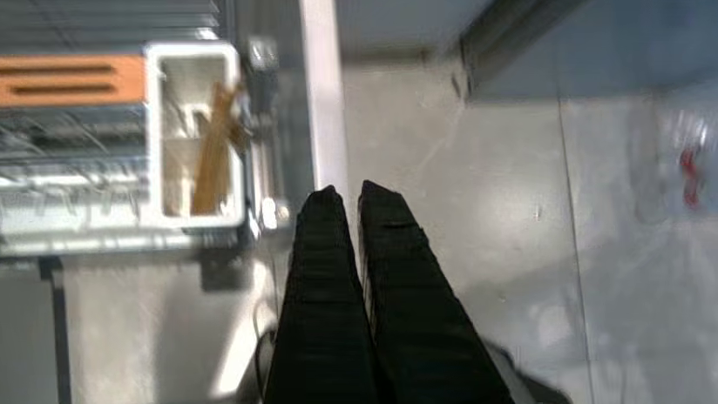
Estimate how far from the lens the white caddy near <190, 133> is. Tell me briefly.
It's roughly 50.0 cm from the lens.
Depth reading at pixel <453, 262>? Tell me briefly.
106.3 cm, roughly.
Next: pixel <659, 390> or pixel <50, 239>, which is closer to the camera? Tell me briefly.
The closer one is pixel <50, 239>.
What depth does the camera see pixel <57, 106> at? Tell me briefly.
47.7 cm or so.
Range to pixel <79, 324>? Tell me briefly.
Pixel <79, 324> sits about 91.6 cm away.
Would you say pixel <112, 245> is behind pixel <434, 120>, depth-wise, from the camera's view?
no
